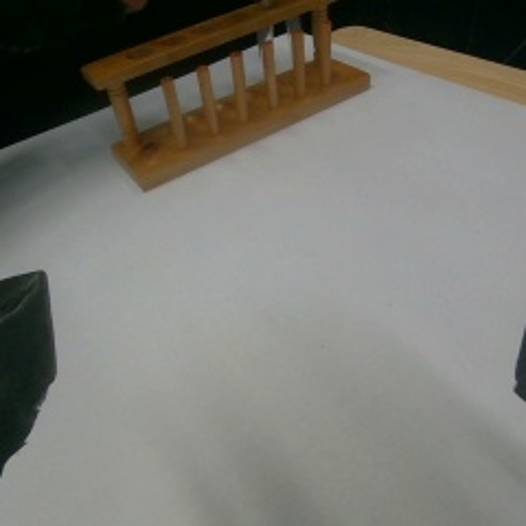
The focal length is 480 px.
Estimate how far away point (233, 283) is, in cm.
29.7
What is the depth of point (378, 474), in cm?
20.3
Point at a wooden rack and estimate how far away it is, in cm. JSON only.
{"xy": [161, 152], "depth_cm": 39.6}
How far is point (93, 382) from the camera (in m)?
0.258
